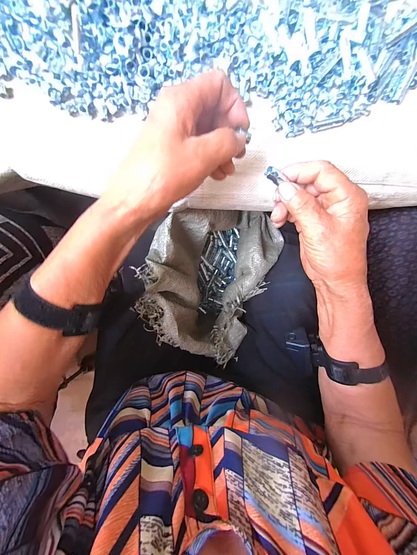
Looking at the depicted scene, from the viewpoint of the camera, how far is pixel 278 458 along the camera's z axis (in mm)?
212

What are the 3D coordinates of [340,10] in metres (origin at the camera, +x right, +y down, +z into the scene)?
(0.144, -0.291, 0.241)

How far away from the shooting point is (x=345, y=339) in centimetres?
24.6

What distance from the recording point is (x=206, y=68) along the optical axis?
0.797 ft

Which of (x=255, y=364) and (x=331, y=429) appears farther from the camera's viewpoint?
(x=255, y=364)

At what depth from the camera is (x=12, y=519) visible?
135mm

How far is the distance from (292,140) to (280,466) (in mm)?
348

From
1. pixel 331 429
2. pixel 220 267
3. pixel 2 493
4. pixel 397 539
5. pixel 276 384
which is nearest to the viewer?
pixel 2 493

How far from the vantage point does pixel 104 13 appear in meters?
0.222

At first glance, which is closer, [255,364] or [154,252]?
[154,252]

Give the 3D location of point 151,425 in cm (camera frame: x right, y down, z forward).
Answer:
(-5.9, 15.5, 23.1)

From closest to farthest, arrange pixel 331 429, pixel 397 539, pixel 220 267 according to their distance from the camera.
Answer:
1. pixel 397 539
2. pixel 331 429
3. pixel 220 267

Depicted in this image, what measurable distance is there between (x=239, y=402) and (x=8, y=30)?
1.654 feet

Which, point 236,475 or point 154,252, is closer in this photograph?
point 236,475

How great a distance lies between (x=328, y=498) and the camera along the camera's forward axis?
198 mm

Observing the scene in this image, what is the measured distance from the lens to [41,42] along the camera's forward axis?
224 mm

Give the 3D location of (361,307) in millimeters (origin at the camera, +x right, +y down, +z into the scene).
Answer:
(153, 30, 220)

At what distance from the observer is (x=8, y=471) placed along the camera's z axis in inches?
6.05

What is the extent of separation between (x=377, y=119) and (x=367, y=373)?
0.994 feet

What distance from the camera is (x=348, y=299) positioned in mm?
219

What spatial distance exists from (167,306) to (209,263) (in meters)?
0.184

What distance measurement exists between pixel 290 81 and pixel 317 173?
0.143 m

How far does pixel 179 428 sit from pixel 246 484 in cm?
8.0
